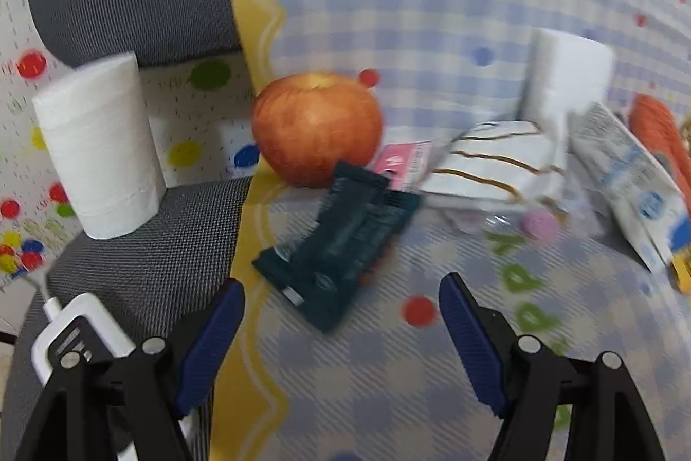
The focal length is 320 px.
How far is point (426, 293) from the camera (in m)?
0.142
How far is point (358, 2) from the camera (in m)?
0.167
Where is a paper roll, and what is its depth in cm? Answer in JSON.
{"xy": [95, 143], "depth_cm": 13.4}
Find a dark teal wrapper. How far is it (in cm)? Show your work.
Position in the image: (340, 246)
Edges: (288, 301), (387, 178)
Apparent size = √((387 - 288)² + (301 - 178)²) = 158 px
Actual size ≈ 7.6 cm
Distance from the camera = focal length · actual size / apparent size = 320 · 7.6 / 158 = 15.4 cm
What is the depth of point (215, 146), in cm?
39.3
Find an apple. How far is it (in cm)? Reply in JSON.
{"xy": [319, 128], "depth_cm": 16.5}
